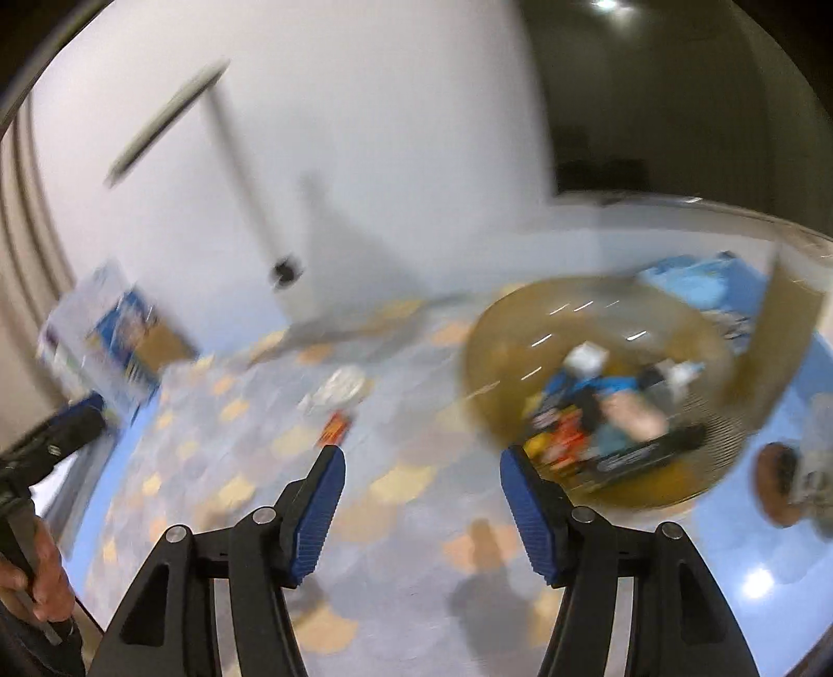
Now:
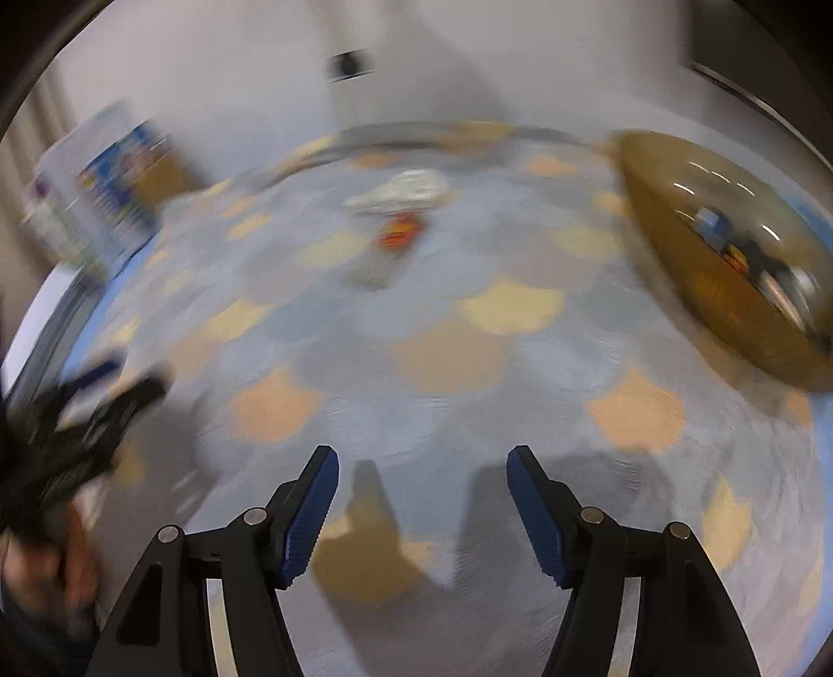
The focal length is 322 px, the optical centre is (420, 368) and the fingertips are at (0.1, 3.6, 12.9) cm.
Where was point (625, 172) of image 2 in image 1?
[468, 365]
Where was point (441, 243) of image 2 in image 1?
[360, 436]
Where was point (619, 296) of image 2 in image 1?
[480, 461]
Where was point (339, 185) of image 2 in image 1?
[293, 380]
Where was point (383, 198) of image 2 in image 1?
[322, 400]
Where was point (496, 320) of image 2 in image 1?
[391, 493]
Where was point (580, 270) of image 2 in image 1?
[453, 444]
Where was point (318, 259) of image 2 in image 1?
[283, 450]
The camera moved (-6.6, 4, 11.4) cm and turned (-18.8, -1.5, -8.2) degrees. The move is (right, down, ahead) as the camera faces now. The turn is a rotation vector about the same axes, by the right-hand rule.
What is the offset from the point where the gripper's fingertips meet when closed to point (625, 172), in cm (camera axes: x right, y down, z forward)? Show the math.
In image 1: (468, 365)
Lens distortion: too large to triangulate
Depth by eye ≈ 11.8 cm
Right of the camera ≈ 10.6 cm
Down from the camera ≈ -10.2 cm
Offset = (right, down, depth) - fingertips = (10.6, -10.2, 11.8) - (0.1, 3.6, 12.9) = (10.5, -13.8, -1.1) cm
Between the fingers? no
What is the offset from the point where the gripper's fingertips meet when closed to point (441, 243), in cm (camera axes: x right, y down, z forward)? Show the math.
In image 1: (360, 436)
Lens distortion: too large to triangulate
Depth by eye ≈ 20.7 cm
Right of the camera ≈ 1.5 cm
Down from the camera ≈ -8.5 cm
Offset = (right, down, depth) - fingertips = (1.5, -8.5, 20.7) - (0.1, 3.6, 12.9) = (1.4, -12.1, 7.8) cm
Between the fingers? no
